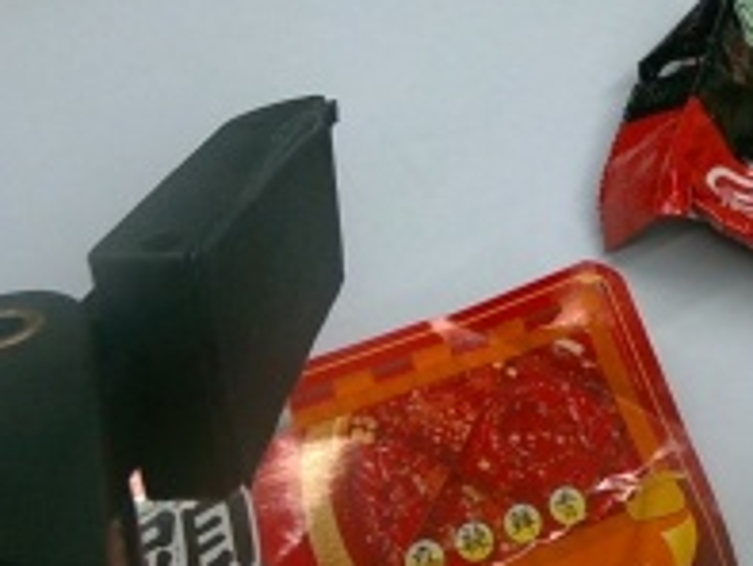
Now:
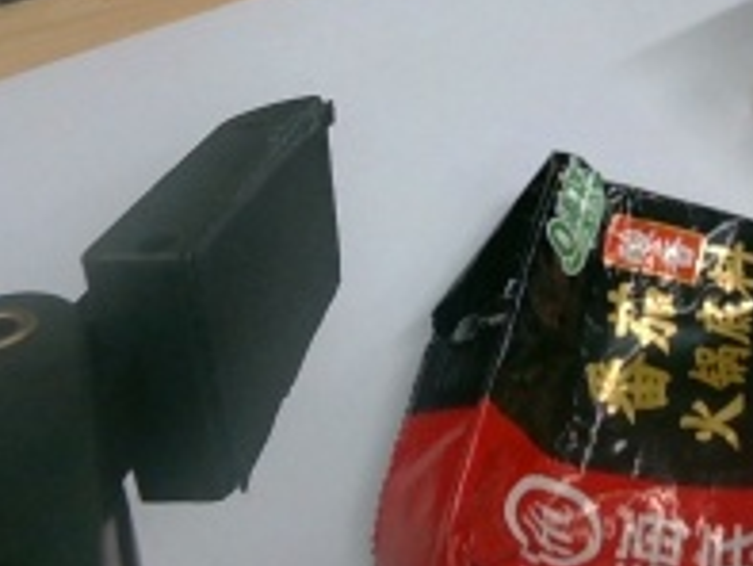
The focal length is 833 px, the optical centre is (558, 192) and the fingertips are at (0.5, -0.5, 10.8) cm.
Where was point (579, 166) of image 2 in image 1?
out of view
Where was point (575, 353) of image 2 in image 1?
out of view
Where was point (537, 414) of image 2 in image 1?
[728, 127]
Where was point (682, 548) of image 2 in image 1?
out of view
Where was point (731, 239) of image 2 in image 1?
out of view
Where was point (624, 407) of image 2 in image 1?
out of view
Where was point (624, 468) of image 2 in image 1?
out of view
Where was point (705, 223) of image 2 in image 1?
out of view
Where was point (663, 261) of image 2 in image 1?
out of view
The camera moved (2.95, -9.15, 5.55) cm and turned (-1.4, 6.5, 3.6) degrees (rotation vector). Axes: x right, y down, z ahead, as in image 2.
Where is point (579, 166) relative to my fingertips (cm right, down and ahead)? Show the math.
Same point in image 1: out of view, so can't triangulate
Depth by eye ≈ 28.0 cm
Right of the camera = (x − centre x) × depth / focal length = (579 − 558) × 28.0 / 833 = 0.7 cm
Down from the camera = (y − centre y) × depth / focal length = (166 − 192) × 28.0 / 833 = -0.9 cm
From the fingertips = (right, down, depth) − fingertips = (0.7, -0.9, 28.0) − (0.5, -0.5, 10.8) = (0.2, -0.4, 17.2) cm
Between the fingers? no
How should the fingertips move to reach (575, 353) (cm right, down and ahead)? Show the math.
Same point in image 1: out of view, so can't triangulate
Depth by eye ≈ 24.6 cm
Right of the camera = (x − centre x) × depth / focal length = (575 − 558) × 24.6 / 833 = 0.5 cm
Down from the camera = (y − centre y) × depth / focal length = (353 − 192) × 24.6 / 833 = 4.8 cm
From the fingertips = (right, down, depth) − fingertips = (0.5, 4.8, 24.6) − (0.5, -0.5, 10.8) = (0.0, 5.3, 13.8) cm
Between the fingers? no
